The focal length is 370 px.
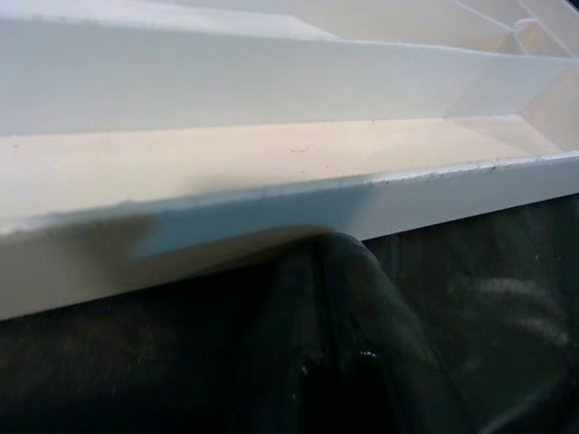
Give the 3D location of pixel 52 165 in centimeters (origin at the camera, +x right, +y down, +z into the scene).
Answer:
(-6.9, -1.4, 10.5)

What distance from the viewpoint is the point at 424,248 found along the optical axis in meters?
0.13

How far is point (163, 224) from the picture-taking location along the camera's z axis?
61 mm

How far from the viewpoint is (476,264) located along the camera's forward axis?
5.20 inches

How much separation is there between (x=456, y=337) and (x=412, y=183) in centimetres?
6.0

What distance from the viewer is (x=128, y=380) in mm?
76

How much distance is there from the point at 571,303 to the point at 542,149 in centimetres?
10.3

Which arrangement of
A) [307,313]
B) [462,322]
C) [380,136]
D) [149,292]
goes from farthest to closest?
[380,136] → [462,322] → [149,292] → [307,313]

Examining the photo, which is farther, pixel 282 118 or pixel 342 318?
pixel 282 118

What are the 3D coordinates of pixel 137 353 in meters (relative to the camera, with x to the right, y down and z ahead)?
(-0.033, 0.031, 0.079)

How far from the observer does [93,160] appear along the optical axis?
111 millimetres

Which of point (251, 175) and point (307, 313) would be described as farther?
point (251, 175)

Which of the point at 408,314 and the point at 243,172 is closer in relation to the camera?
the point at 408,314

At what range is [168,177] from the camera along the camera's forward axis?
0.375 feet

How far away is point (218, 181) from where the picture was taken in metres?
0.12

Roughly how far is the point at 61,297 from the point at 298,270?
0.05 meters

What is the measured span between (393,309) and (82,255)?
53mm

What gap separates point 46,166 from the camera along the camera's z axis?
104 mm

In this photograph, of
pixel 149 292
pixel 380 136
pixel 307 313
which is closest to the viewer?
pixel 307 313

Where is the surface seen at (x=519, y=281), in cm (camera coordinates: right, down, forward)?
(8.7, 2.6, 13.7)

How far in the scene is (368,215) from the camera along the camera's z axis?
0.295 feet

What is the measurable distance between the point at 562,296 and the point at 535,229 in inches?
1.29
